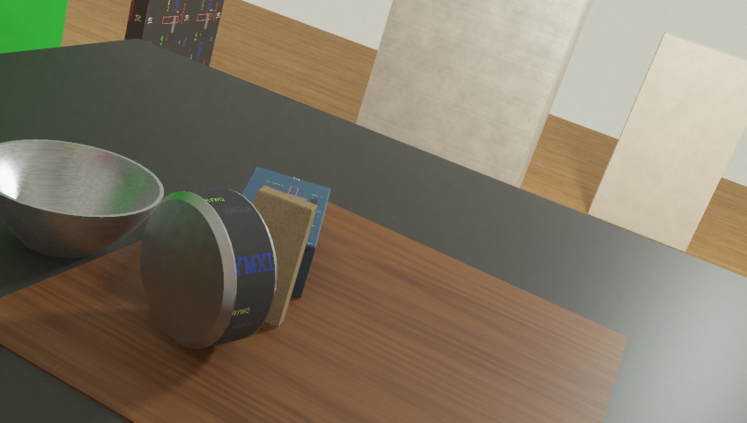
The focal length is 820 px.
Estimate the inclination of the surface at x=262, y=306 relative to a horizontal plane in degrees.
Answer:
90
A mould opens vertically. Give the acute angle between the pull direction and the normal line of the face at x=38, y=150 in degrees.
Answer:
69
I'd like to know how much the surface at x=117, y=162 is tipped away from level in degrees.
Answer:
71
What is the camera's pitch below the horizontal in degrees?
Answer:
21
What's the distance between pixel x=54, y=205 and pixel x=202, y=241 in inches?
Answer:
6.7
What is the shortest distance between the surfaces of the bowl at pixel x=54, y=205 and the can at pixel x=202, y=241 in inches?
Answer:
0.8
